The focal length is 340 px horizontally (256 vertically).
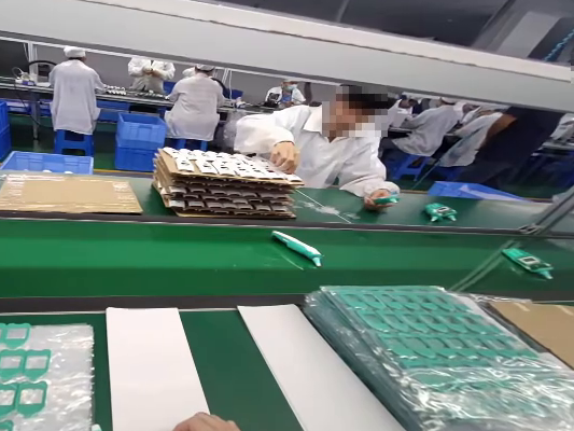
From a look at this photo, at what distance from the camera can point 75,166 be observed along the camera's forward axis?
5.145 ft

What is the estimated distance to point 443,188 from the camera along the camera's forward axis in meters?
2.963

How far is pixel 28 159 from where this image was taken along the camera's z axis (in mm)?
1441

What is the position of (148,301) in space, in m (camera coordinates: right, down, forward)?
(-0.208, 0.182, 0.489)

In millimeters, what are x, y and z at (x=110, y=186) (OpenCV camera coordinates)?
(-501, -123, 898)

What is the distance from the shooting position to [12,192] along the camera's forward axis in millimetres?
687

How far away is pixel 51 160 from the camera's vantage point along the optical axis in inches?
59.78

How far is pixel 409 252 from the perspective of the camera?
1472mm

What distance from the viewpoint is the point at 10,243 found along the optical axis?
1.823 feet

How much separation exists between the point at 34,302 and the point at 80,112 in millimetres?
3083

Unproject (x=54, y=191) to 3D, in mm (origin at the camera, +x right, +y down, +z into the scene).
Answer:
(-596, -95, 758)

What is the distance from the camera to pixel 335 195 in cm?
152.5

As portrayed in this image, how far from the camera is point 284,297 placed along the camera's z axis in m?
0.612
